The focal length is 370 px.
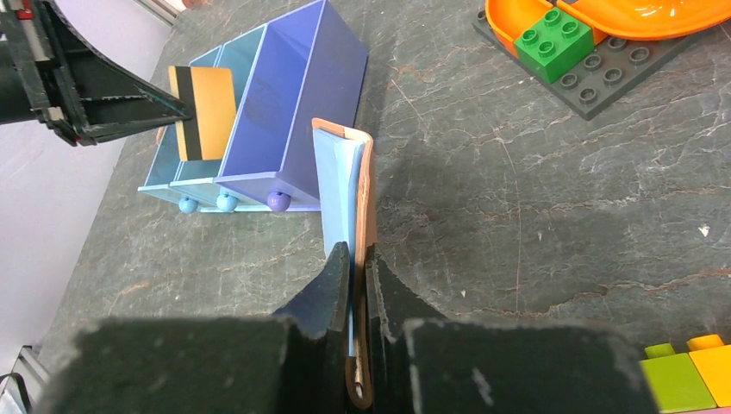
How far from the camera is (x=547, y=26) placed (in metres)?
0.228

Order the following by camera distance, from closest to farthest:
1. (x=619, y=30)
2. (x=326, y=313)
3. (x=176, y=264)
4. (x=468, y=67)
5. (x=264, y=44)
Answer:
1. (x=326, y=313)
2. (x=619, y=30)
3. (x=468, y=67)
4. (x=264, y=44)
5. (x=176, y=264)

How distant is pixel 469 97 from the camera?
279 millimetres

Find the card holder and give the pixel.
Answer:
(340, 181)

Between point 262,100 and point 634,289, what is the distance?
0.311m

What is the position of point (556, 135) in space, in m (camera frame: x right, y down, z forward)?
(0.121, -0.045, 0.232)

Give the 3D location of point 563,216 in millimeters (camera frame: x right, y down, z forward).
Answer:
(115, 4, 214)

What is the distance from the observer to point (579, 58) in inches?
8.85

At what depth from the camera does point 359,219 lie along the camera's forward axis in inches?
5.15

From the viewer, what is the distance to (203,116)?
13.27 inches

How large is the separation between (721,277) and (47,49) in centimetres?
42.3

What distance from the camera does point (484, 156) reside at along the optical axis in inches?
10.09

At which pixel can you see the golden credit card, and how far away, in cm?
[211,103], 34.0 cm

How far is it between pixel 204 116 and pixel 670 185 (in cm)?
34.4

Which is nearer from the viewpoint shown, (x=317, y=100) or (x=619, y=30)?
(x=619, y=30)

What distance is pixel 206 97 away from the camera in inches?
13.31

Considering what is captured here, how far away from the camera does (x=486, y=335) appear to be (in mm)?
33

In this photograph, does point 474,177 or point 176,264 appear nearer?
point 474,177

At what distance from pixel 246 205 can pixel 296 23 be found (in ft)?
0.603
